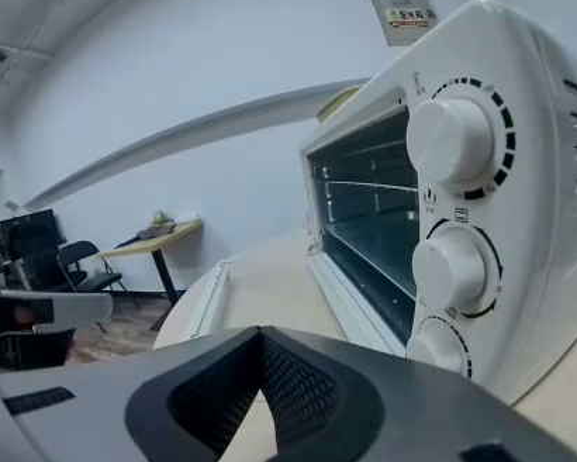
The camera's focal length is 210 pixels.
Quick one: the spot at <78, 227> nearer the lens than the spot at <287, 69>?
no

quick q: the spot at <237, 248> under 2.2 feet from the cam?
no

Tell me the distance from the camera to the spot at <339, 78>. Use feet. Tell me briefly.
About 3.7 feet.

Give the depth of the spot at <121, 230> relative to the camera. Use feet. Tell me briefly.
5.6 feet.

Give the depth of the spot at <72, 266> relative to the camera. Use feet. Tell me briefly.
I'd estimate 5.5 feet.

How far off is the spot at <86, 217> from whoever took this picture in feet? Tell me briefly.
5.7 feet or so.

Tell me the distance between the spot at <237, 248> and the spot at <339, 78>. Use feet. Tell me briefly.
roughly 4.6 feet

